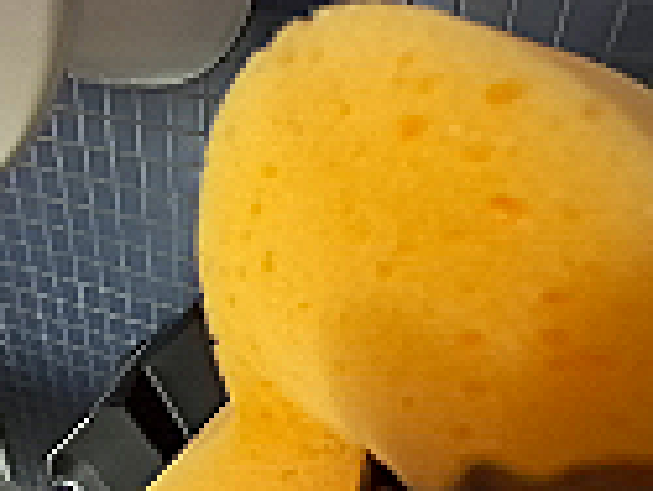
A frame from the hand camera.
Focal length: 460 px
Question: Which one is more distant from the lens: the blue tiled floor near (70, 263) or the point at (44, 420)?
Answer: the point at (44, 420)

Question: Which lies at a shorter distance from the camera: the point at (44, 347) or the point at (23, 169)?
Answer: the point at (23, 169)

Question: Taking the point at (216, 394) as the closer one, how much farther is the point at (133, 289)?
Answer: approx. 30.7cm

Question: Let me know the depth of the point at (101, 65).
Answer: approx. 47.8cm

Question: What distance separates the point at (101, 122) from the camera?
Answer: approx. 68.9cm

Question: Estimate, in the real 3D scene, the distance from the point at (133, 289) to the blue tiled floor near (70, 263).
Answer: approx. 13.1cm

